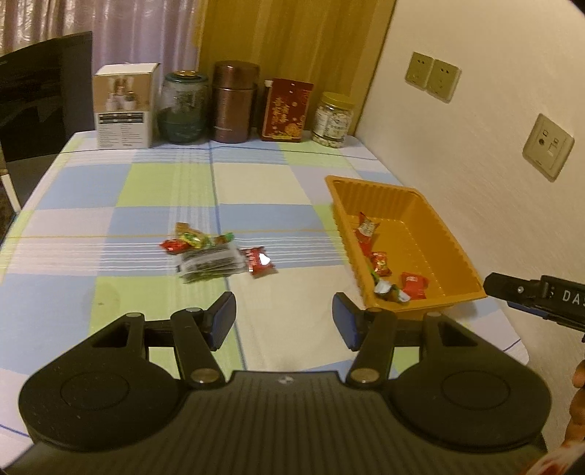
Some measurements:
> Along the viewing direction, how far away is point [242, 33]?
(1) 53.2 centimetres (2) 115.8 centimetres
(1)
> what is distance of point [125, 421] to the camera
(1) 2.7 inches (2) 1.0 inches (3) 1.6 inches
(3)
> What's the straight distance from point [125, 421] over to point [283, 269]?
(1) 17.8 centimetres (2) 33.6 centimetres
(2)
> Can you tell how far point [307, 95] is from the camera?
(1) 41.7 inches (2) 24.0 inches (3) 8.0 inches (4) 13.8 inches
(2)
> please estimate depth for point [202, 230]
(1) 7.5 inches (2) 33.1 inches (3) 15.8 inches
(3)
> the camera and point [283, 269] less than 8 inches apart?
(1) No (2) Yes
(1)
